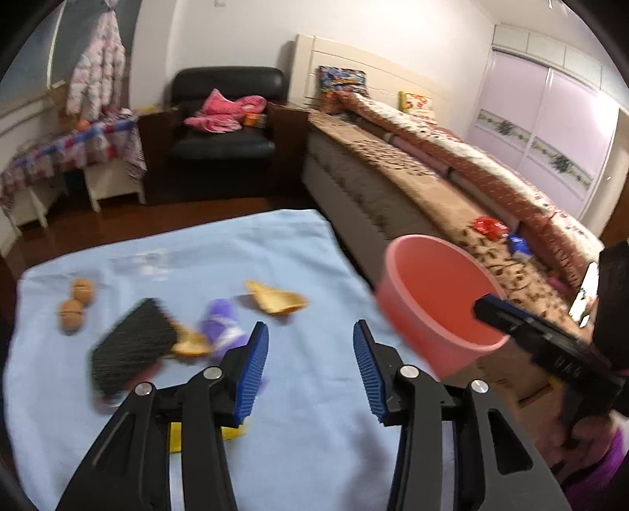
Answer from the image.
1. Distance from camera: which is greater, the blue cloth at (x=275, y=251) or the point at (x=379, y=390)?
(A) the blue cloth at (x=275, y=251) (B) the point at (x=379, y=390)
A
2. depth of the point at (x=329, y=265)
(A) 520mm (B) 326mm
B
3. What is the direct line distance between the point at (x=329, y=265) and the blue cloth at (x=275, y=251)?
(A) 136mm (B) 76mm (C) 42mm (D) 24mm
B
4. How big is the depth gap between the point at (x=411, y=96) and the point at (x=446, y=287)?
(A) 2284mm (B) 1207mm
B
